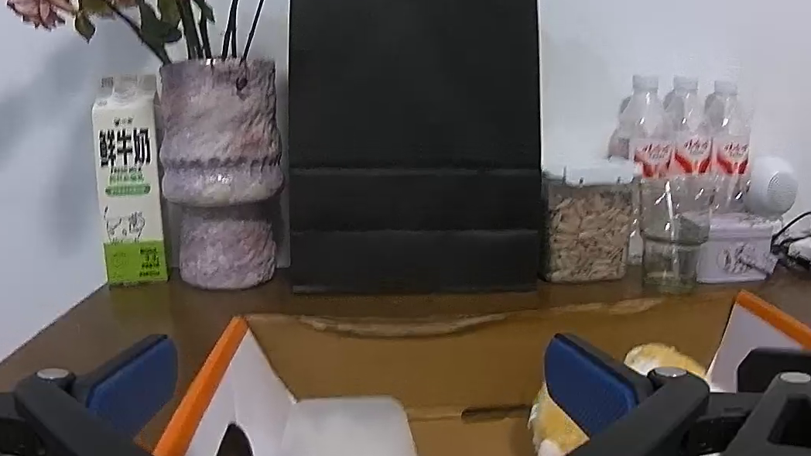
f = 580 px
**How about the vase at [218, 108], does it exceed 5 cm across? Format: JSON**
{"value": true}

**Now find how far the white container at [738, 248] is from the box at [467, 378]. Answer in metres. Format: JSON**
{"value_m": 0.419}

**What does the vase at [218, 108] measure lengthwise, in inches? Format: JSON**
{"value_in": 9.4}

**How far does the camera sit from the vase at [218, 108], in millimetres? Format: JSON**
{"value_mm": 561}

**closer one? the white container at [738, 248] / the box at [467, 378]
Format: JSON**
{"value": "box"}

